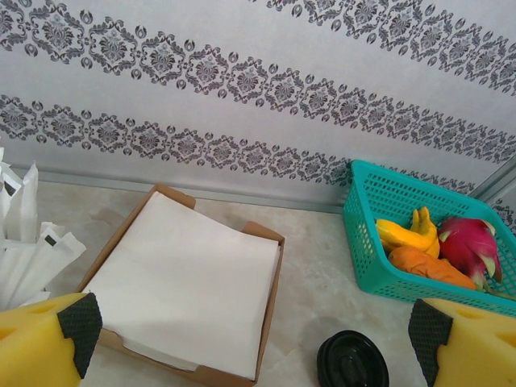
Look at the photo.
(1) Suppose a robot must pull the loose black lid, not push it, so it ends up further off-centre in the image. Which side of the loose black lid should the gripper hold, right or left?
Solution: right
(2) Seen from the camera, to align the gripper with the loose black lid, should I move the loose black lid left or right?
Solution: left
